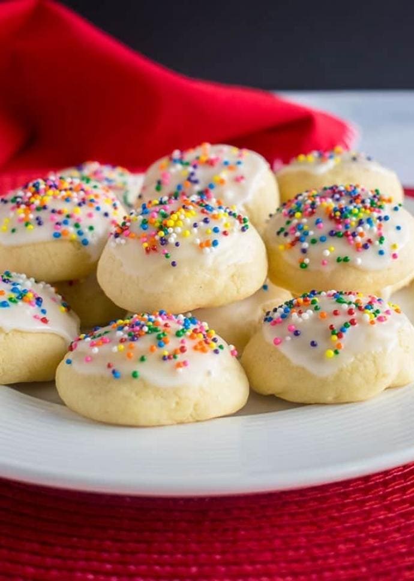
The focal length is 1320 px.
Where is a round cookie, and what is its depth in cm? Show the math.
Position in the image: (152, 372)
Edges: (58, 372), (243, 374)
Size in the image = sqrt((243 - 58)^2 + (374 - 372)^2) = 185 px
Actual size ≈ 5.0 cm
Depth = focal length * actual size / size in the image = 1320 * 5.0 / 185 = 35.7 cm
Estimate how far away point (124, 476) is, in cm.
32.3
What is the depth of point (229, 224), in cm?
39.6
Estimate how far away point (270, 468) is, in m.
0.327
